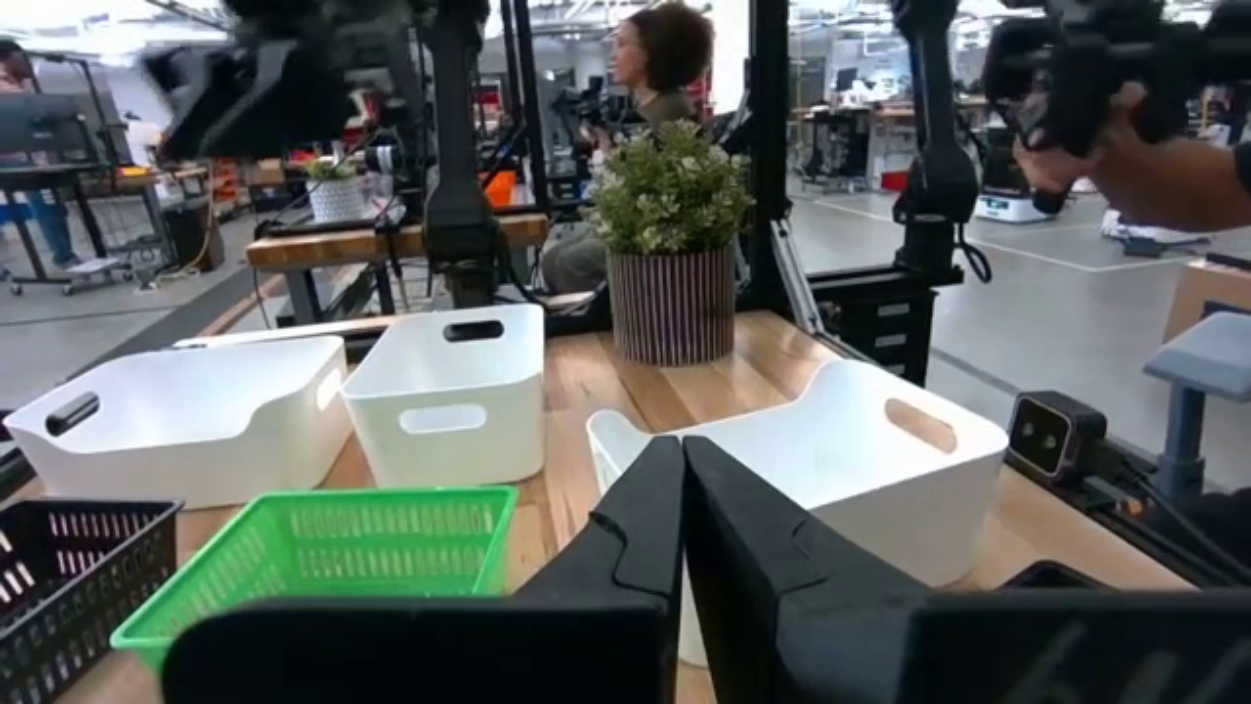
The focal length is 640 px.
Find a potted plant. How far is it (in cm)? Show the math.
Position in the image: (671, 196)
Opposite edges: (649, 361), (682, 121)
Span in the image = sqrt((682 - 649)^2 + (361 - 121)^2) = 242 px
Real span: about 24.3 cm
Depth = focal length * real span / span in the image = 640 * 24.3 / 242 = 64.3 cm
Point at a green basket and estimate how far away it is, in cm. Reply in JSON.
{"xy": [411, 540], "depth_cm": 37.5}
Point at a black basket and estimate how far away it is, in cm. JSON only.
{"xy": [92, 530], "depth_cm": 39.7}
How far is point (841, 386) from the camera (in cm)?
44.4
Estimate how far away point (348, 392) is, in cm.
45.9
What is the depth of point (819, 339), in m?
0.71
